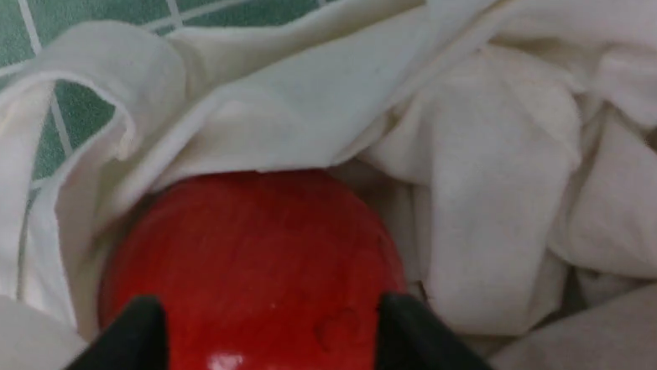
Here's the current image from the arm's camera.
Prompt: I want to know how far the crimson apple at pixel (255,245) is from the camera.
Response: Approximately 16.6 cm

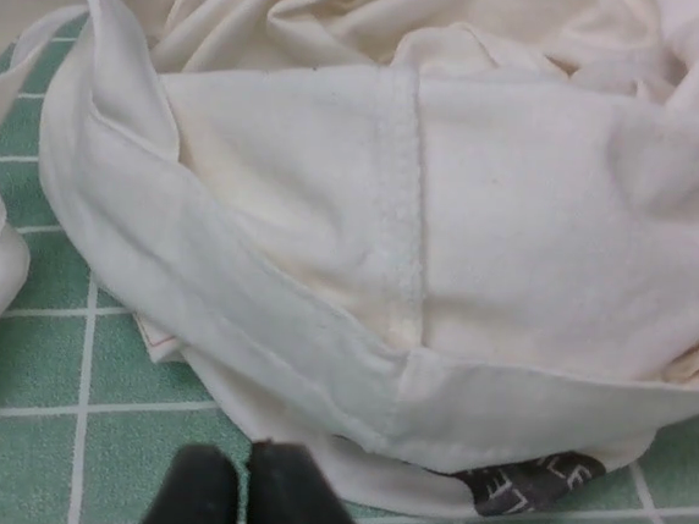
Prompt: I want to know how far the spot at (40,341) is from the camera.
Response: Approximately 31.1 cm

